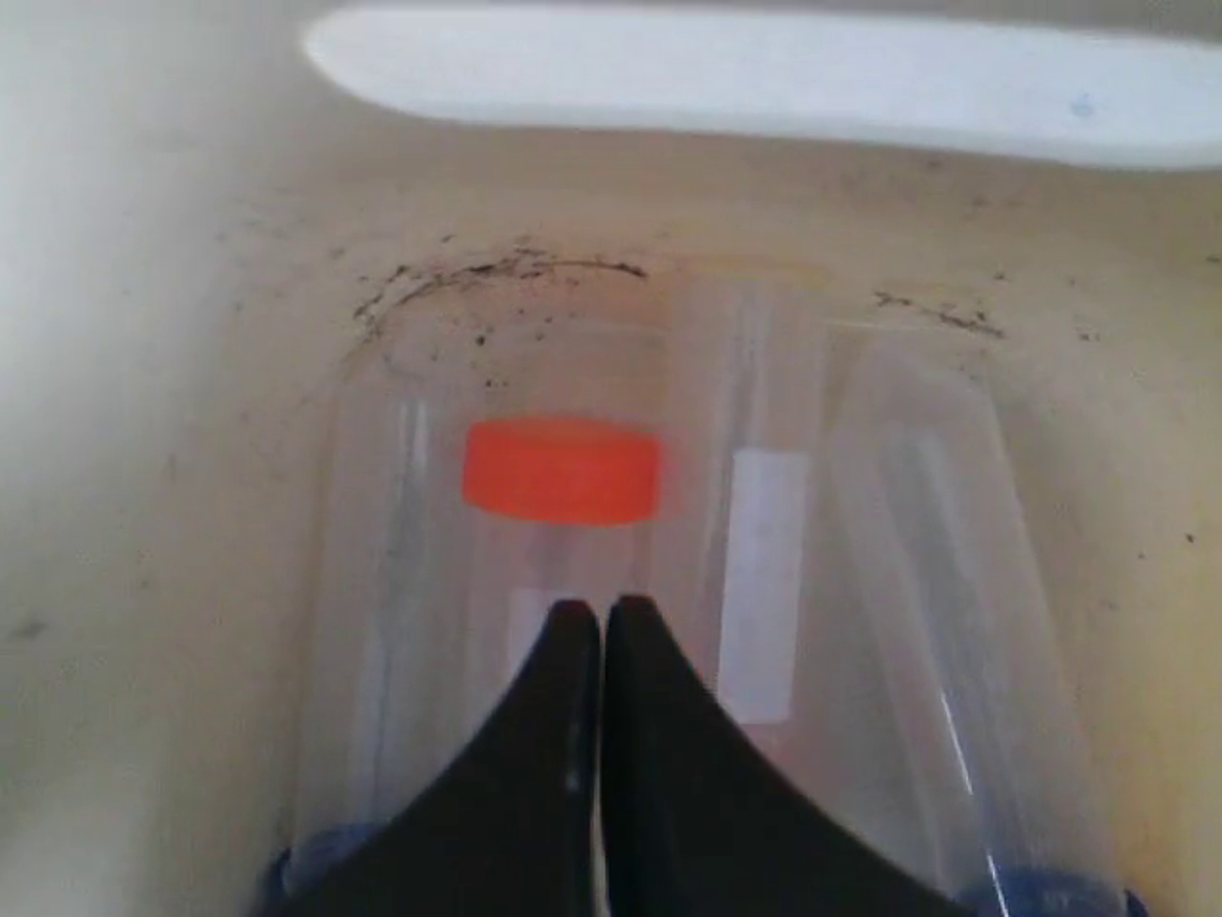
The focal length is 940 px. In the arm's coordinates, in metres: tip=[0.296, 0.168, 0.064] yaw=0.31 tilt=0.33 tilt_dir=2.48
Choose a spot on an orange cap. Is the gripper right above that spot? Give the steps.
Orange cap: pixel (566, 470)
Where the gripper would land: (659, 562)
Offset right in the picture ≈ -0.014 m
Offset up in the picture ≈ 0.020 m
Picture right, in the arm's axes = (cos(yaw), sin(yaw)) = (cos(0.31), sin(0.31)) = (0.952, 0.305)
Picture up, in the arm's axes = (-sin(yaw), cos(yaw)) = (-0.305, 0.952)
Move = offset right × picture right + offset up × picture up = -0.014 × (0.952, 0.305) + 0.020 × (-0.305, 0.952) = (-0.019, 0.015) m
Target = tip + move = (0.296, 0.168) + (-0.019, 0.015) = (0.277, 0.183) m
Length of the move = √((-0.019)² + 0.015²) = 0.024 m
Lined up (within 0.02 m)? 0.024 ≥ 0.02, so no
